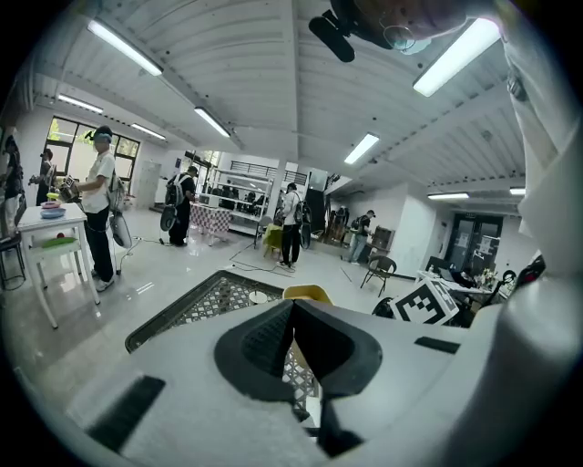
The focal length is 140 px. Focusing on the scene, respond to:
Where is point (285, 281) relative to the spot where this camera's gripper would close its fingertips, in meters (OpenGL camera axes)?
(-0.103, -0.737, -2.012)

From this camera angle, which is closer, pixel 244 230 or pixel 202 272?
pixel 202 272

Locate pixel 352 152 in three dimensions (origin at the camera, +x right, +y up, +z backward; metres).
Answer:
(1.167, 1.508, -2.271)

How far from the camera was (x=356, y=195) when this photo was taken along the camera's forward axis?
5.735m

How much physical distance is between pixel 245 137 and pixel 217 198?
206.3 cm

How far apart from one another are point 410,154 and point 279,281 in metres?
3.510

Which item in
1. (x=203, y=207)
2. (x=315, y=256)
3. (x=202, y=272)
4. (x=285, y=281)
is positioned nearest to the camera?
(x=202, y=272)

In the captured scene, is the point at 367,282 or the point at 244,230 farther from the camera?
the point at 244,230

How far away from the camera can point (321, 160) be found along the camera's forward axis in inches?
159.48

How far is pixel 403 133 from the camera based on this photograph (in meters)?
1.659

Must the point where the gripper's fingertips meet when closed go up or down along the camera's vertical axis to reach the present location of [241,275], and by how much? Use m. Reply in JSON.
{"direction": "down", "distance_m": 0.596}

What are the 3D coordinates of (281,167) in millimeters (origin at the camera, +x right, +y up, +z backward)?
(-305, 2064, -4130)

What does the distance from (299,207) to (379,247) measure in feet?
9.763

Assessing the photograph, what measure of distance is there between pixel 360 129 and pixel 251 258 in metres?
3.236

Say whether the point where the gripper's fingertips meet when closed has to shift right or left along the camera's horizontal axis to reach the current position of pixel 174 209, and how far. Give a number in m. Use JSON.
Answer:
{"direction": "left", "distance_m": 1.968}

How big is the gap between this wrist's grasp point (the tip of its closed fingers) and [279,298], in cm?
63.7

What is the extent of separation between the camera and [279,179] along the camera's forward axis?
4191mm

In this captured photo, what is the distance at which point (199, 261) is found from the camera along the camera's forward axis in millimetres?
1942

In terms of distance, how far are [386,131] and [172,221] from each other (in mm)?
4058

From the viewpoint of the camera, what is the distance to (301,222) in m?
2.461

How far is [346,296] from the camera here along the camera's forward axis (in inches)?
79.76

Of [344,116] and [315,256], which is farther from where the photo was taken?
[315,256]

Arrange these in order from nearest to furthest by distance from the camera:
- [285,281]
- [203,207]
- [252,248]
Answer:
1. [285,281]
2. [203,207]
3. [252,248]

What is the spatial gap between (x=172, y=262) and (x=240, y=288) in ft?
5.961

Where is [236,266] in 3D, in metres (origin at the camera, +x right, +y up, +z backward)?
(-0.906, -0.572, -2.132)

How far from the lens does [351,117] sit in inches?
70.58

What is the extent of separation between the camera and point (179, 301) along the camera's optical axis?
431 mm
